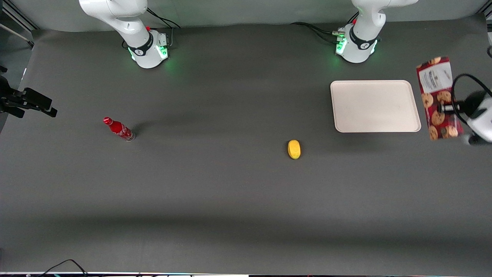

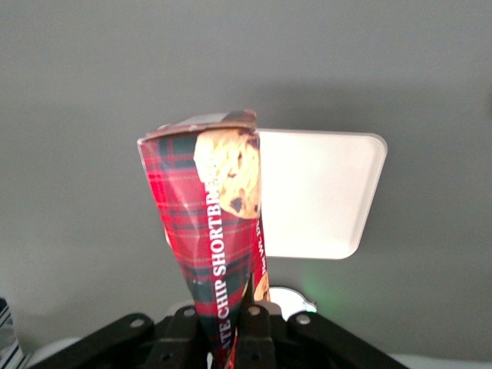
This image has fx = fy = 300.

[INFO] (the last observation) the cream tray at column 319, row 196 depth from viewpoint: 20.6 inches
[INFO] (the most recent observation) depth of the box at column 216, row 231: 3.9 inches
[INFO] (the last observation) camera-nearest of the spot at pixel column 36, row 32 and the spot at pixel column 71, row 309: the spot at pixel column 36, row 32
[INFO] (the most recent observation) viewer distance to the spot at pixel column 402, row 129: 18.0 inches
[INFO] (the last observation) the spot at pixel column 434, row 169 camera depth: 19.2 inches
